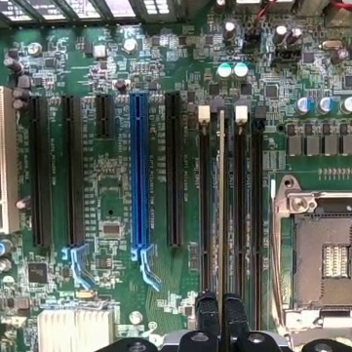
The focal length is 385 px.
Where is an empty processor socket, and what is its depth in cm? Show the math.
Pixel: (332, 254)
Opposite edges: (336, 192), (336, 328)
Apparent size = 328 - 192 = 136 px
Real size ≈ 8.1 cm
Distance = focal length · real size / apparent size = 385 · 8.1 / 136 = 22.9 cm
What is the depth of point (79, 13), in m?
0.22
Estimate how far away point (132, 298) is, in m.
0.24
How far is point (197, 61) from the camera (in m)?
0.23
